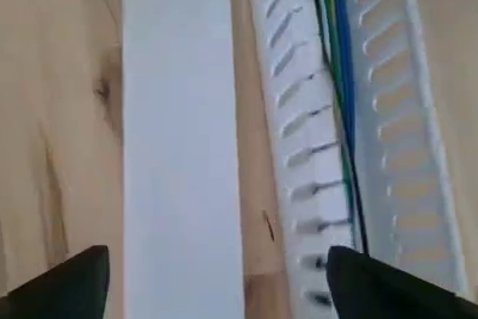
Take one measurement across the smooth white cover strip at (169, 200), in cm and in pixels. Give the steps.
Real size ≈ 5.1 cm
Opposite edges: (125, 201), (238, 200)
Size in pixels = √((238 - 125)² + (201 - 200)²) = 113 px
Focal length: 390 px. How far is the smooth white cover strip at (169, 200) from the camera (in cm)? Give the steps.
Depth = focal length × real size / size in pixels = 390 × 5.1 / 113 = 17.6 cm
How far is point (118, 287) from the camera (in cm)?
16.4
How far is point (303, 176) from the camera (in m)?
0.180
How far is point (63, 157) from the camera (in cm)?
16.7
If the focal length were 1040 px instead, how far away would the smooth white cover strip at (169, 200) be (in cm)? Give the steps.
Depth = focal length × real size / size in pixels = 1040 × 5.1 / 113 = 46.9 cm
